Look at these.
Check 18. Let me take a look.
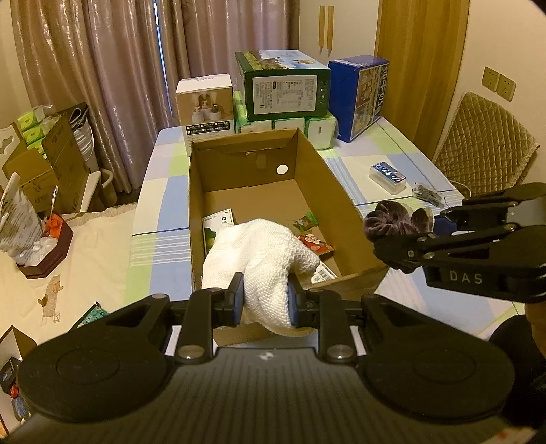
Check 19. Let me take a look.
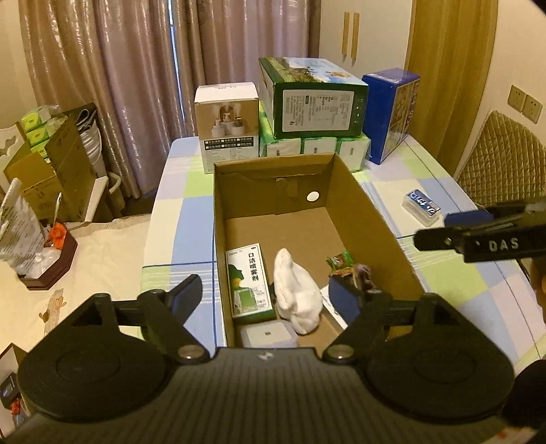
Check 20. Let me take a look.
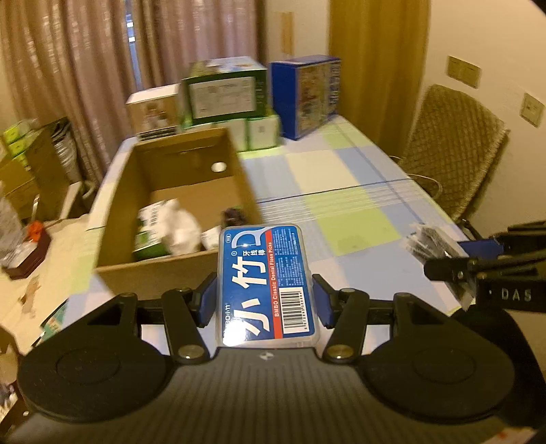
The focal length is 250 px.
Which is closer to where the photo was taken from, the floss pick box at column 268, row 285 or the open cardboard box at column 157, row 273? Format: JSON {"answer": "floss pick box"}
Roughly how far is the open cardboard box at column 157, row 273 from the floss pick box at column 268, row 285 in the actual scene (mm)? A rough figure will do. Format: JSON {"answer_mm": 180}
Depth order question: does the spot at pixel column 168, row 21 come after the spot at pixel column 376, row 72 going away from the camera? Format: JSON {"answer": true}
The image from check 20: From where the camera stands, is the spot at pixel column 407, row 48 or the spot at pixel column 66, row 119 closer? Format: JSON {"answer": "spot at pixel column 407, row 48"}
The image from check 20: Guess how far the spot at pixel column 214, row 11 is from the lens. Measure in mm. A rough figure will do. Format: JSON {"answer_mm": 1139}
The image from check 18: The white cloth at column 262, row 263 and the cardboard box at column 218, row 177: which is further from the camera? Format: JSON {"answer": "cardboard box"}
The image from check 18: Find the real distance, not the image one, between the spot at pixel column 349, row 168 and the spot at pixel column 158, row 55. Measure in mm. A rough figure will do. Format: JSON {"answer_mm": 1291}
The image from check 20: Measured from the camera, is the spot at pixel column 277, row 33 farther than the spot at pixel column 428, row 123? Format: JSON {"answer": true}
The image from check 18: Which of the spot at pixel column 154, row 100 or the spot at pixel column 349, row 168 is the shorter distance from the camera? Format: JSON {"answer": "spot at pixel column 349, row 168"}
